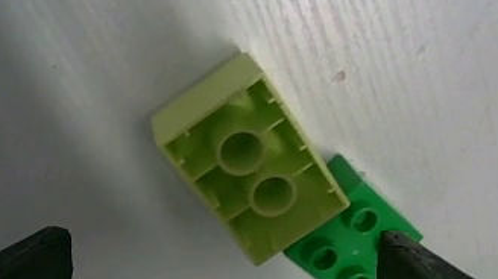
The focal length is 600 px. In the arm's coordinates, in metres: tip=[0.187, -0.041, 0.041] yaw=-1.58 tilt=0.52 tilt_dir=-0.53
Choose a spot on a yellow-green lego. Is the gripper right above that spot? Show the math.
Yellow-green lego: at (228, 132)
Where the gripper would land: (212, 223)
Offset right in the picture: about 0.004 m
Offset up in the picture: about 0.026 m
Picture right, in the arm's axes = (cos(yaw), sin(yaw)) = (cos(-1.58), sin(-1.58)) = (-0.009, -1.000)
Picture up, in the arm's axes = (-sin(yaw), cos(yaw)) = (1.000, -0.009)
Move = offset right * picture right + offset up * picture up = 0.004 * (-0.009, -1.000) + 0.026 * (1.000, -0.009) = (0.026, -0.004) m
New position = tip + move = (0.187, -0.041) + (0.026, -0.004) = (0.213, -0.045) m
Length of the move = sqrt(0.026^2 + (-0.004)^2) = 0.026 m
Lined up (within 0.02 m)? 0.026 >= 0.02, so no
